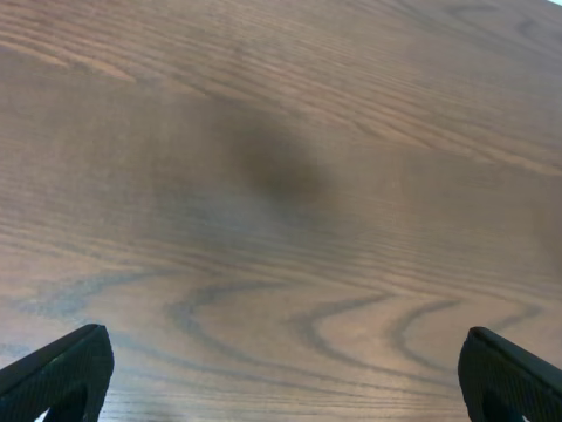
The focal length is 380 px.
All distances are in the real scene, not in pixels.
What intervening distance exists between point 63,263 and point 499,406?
31.9 centimetres

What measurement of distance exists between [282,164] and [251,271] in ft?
0.38

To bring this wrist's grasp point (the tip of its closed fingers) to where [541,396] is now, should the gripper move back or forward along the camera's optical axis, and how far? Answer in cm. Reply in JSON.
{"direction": "back", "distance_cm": 2.9}

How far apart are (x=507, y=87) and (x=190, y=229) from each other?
49.1 cm

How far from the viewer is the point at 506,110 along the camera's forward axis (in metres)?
0.52

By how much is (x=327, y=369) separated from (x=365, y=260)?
0.11m

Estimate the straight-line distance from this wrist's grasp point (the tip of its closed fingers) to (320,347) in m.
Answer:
0.27

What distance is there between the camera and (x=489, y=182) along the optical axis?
473 millimetres

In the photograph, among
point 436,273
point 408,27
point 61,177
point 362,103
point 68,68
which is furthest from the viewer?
point 408,27

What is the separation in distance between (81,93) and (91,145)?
0.06m

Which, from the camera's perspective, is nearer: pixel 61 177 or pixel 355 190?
pixel 61 177

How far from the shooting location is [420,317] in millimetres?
387

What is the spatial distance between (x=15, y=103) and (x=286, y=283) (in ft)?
0.95

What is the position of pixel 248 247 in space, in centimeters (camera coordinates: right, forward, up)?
(-3.0, 35.6, -3.4)

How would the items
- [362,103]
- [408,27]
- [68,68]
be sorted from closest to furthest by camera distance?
[68,68] < [362,103] < [408,27]

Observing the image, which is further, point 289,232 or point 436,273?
point 436,273

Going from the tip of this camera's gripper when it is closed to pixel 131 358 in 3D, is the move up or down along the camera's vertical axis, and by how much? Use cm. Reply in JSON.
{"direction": "down", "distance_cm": 8.3}

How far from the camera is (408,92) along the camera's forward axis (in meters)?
0.48

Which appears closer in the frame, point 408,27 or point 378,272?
point 378,272

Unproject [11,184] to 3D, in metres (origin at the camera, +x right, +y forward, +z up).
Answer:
(-0.224, 0.314, 0.022)

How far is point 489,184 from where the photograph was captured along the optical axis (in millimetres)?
472

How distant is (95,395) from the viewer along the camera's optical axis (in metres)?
0.09

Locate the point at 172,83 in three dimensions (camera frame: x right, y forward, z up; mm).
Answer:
(-110, 385, 129)

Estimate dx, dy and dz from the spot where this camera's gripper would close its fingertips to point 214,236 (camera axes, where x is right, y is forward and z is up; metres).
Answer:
(-0.060, 0.255, 0.011)

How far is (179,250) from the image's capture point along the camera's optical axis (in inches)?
13.27

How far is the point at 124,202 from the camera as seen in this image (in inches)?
13.24

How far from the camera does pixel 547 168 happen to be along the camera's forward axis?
51.2 centimetres
